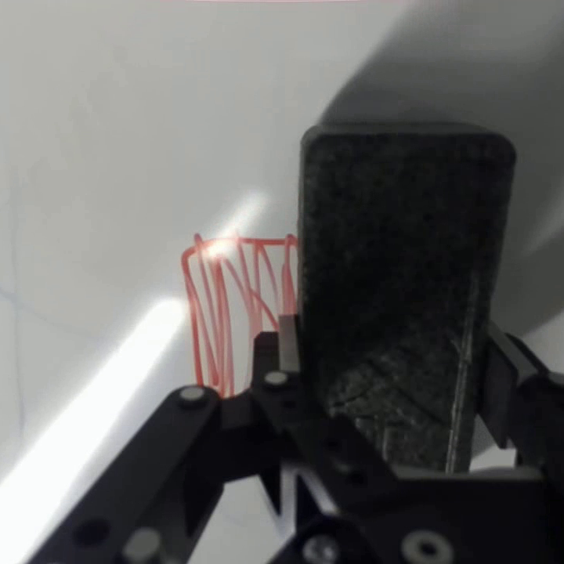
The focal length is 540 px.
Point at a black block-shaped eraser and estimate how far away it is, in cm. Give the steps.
Pixel: (406, 228)
Endpoints: (298, 278), (489, 303)
Size in pixels = √((489 - 298)² + (303 - 278)²) = 193 px
True size ≈ 5.0 cm
Depth = focal length · true size / size in pixels = 540 · 5.0 / 193 = 14.0 cm
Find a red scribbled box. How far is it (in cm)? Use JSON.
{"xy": [211, 313], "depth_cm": 18.6}
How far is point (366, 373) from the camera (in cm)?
14.6
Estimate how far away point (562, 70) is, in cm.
14.9
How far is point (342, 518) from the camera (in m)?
0.079
